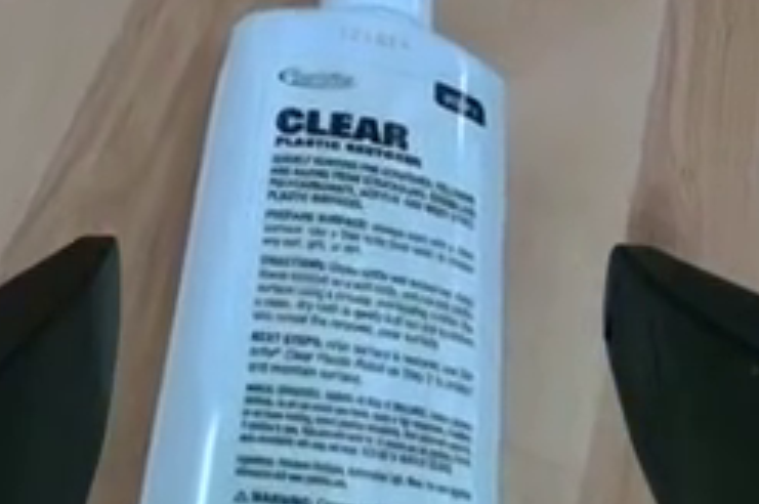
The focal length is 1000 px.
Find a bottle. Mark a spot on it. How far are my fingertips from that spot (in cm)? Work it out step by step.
Where the fingertips would meet: pixel (367, 284), depth: about 10.9 cm
Bottle: pixel (342, 278), depth: about 18.7 cm
Forward = object depth - fingertip depth = 18.7 - 10.9 = 7.8 cm
Right of the fingertips: about 0.3 cm
Down from the fingertips: about 1.2 cm
Distance = sqrt(forward^2 + right^2 + down^2) = sqrt(7.8^2 + 0.3^2 + 1.2^2) = 7.9 cm
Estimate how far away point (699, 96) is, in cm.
27.4
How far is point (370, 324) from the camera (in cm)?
18.4
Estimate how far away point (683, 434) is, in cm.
8.9
